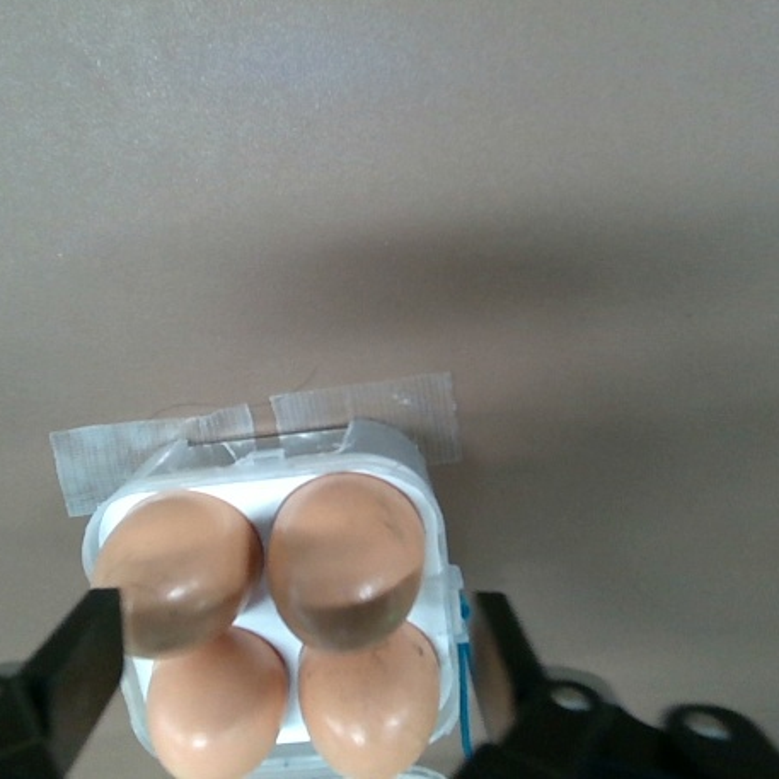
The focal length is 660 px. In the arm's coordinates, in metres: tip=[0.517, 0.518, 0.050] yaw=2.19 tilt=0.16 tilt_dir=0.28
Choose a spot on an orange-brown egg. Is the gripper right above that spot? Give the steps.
Orange-brown egg: pixel (340, 558)
Going straight down, the gripper lands at: (303, 612)
Offset right in the image ~ 0.010 m
Offset up in the image ~ 0.020 m
Image right, in the arm's axes = (cos(yaw), sin(yaw)) = (cos(2.19), sin(2.19)) = (-0.580, 0.814)
Image up, in the arm's axes = (-sin(yaw), cos(yaw)) = (-0.814, -0.580)
Move = offset right * image right + offset up * image up = 0.010 * (-0.580, 0.814) + 0.020 * (-0.814, -0.580) = (-0.022, -0.003) m
New position = tip + move = (0.517, 0.518) + (-0.022, -0.003) = (0.495, 0.515) m
Length of the move = sqrt((-0.022)**2 + (-0.003)**2) = 0.022 m
Lined up (within 0.02 m)? 0.022 >= 0.02, so no
